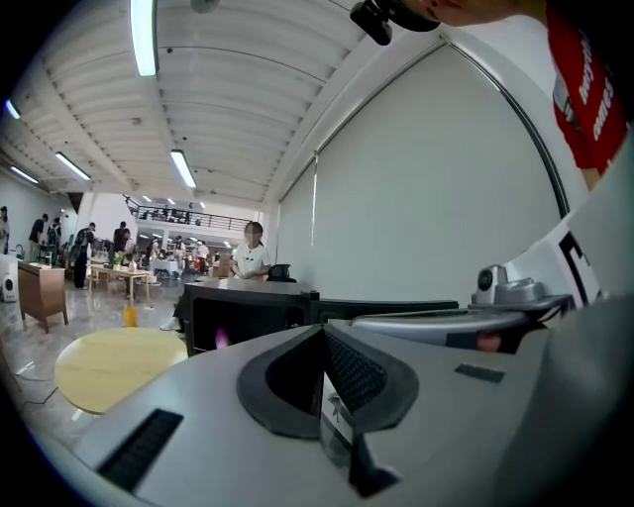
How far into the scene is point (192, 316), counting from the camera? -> approximately 32.7 centimetres
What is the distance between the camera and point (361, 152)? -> approximately 104.7 centimetres
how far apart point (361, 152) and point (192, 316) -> approximately 139.9 centimetres
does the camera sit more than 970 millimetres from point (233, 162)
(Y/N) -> Y
